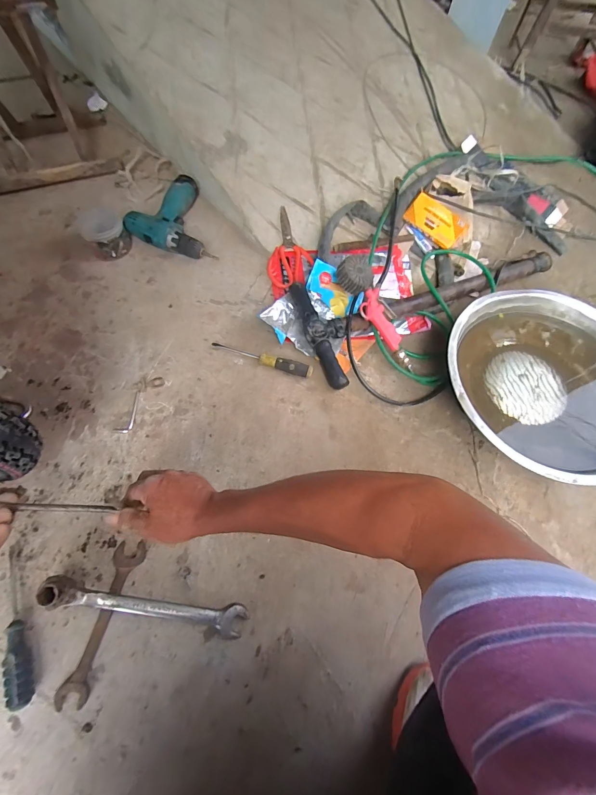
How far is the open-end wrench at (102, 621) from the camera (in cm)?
47.0
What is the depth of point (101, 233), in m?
0.68
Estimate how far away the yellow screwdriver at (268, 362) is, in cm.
65.1
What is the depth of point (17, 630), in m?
0.44
